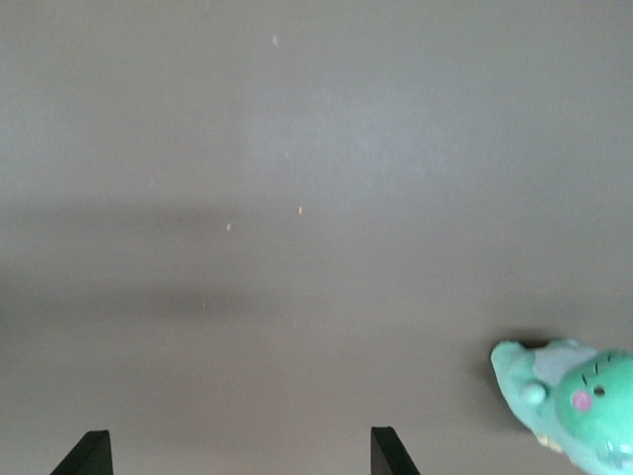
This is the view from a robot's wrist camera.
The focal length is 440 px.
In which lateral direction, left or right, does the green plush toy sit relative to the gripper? Right
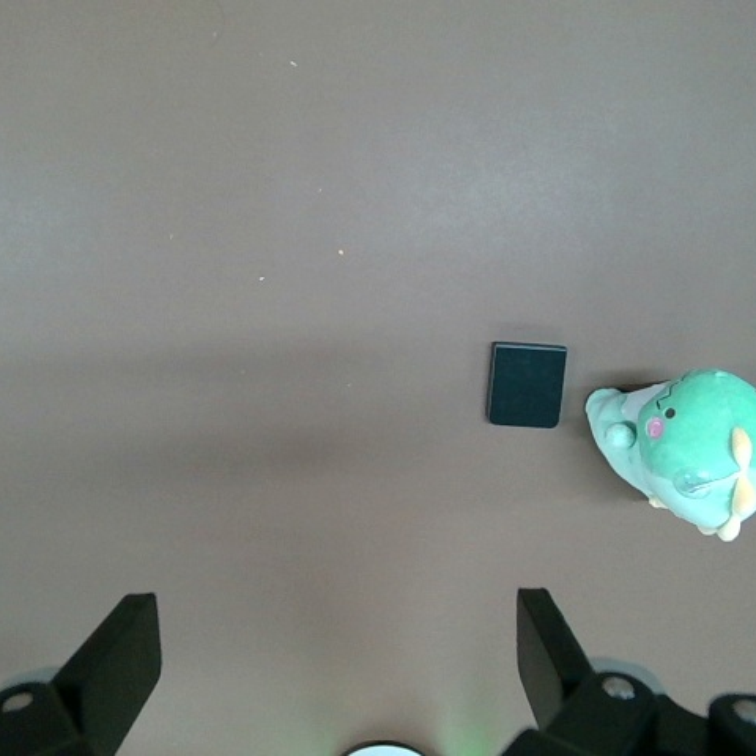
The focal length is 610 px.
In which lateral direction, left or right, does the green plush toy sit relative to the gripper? Right
